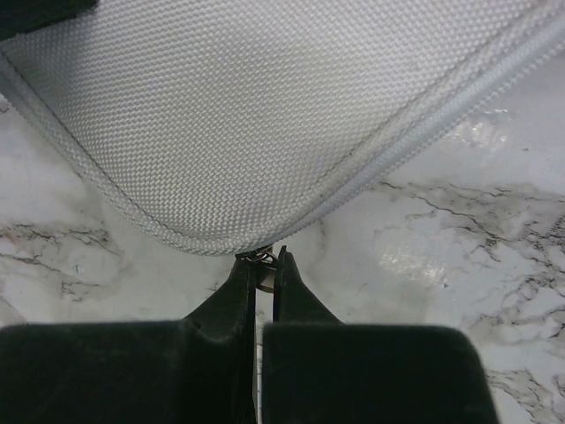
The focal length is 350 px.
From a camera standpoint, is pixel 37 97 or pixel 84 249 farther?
pixel 84 249

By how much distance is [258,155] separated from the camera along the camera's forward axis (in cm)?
9.2

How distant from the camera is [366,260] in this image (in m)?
0.19

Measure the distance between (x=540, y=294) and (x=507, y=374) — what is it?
51mm

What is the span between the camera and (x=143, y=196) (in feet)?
0.33

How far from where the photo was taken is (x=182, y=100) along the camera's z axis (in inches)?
3.62

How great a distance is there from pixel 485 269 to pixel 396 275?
4.6 centimetres

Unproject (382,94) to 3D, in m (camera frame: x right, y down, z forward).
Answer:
(0.024, -0.029, 0.085)

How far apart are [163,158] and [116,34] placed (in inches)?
1.33

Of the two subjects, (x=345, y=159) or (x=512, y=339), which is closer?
(x=345, y=159)

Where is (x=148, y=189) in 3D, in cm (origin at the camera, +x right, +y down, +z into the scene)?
(-3.8, -0.6, 10.0)

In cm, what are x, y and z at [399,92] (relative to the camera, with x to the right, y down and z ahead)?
(2.9, -2.9, 8.5)

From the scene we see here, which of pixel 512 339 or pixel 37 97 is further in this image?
pixel 512 339

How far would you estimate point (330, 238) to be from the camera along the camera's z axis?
194mm

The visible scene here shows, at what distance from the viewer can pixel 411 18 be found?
0.280 ft

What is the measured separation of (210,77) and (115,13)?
3.1 centimetres

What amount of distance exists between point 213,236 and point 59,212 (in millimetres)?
165

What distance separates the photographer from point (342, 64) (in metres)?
0.09

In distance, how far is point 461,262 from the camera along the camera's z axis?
0.19 m

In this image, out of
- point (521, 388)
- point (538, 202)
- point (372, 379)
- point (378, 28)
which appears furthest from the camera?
point (521, 388)

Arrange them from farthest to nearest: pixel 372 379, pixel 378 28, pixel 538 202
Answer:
1. pixel 538 202
2. pixel 378 28
3. pixel 372 379

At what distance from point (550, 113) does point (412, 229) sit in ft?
0.28

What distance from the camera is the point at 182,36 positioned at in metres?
0.09
